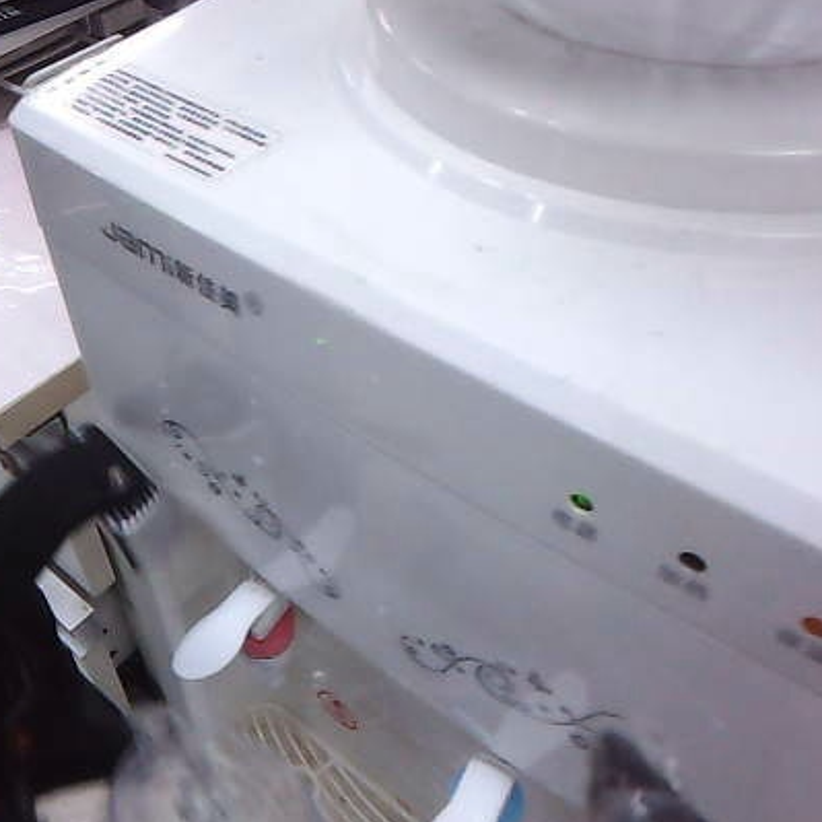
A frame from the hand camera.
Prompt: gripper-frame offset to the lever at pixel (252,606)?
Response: 0.7in to the left, then 6.7in down, then 7.1in forward

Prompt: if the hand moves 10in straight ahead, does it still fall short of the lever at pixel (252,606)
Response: no

